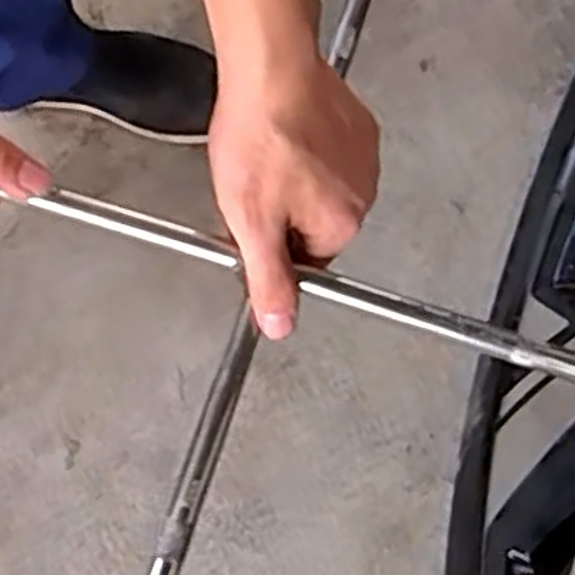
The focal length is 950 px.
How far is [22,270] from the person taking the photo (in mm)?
903

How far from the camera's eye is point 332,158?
0.46m

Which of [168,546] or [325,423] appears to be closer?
[168,546]

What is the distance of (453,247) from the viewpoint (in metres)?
0.92

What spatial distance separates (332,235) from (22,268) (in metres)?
0.51

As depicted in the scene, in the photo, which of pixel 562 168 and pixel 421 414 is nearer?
pixel 562 168

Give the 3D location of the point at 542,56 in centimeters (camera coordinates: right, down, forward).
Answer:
(26.8, -24.1, 100.0)

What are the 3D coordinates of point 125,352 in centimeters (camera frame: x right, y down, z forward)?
(-15.0, 6.1, 88.0)

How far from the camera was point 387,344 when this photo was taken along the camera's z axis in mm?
890

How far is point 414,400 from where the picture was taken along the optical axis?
87.7cm

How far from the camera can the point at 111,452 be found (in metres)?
0.86

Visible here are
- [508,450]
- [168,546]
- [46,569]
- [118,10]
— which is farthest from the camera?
[118,10]

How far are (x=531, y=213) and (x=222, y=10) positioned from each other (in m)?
0.45

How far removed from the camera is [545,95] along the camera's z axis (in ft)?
3.18

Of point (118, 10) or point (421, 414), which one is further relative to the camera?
point (118, 10)

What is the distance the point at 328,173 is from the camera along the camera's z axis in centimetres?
45.8

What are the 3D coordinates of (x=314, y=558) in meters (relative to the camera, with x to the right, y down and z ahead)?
(0.024, 0.244, 0.842)

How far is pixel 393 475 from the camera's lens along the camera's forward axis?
86.4cm

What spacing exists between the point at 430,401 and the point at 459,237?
166 mm

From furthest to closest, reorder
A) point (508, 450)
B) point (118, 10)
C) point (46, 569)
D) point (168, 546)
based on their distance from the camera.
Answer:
point (118, 10) > point (46, 569) > point (508, 450) > point (168, 546)

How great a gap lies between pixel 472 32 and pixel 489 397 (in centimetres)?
42.8

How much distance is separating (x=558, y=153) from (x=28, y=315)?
50.0 centimetres

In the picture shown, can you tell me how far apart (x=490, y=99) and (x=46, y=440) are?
558 mm
